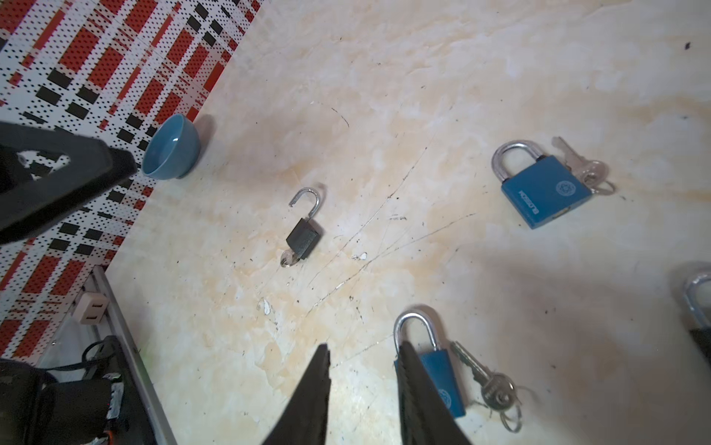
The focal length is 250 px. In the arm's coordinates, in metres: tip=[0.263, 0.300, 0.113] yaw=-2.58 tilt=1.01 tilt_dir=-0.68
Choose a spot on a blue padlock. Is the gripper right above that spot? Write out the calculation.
Blue padlock: pixel (443, 381)
Going straight down, the gripper lands at: (423, 354)
Error right in the picture: about 0.014 m
Error up in the picture: about -0.014 m
Picture right, in the arm's axes = (cos(yaw), sin(yaw)) = (cos(-2.58), sin(-2.58)) = (-0.846, -0.533)
Picture up, in the arm's axes = (-sin(yaw), cos(yaw)) = (0.533, -0.846)
Move = error right * picture right + error up * picture up = 0.014 * (-0.846, -0.533) + (-0.014) * (0.533, -0.846) = (-0.019, 0.004) m
Goal = tip + move = (0.263, 0.300) + (-0.019, 0.004) = (0.244, 0.304) m
Distance to move = sqrt((-0.019)^2 + 0.004^2) = 0.019 m
Lined up (within 0.02 m)? 0.019 < 0.02, so yes
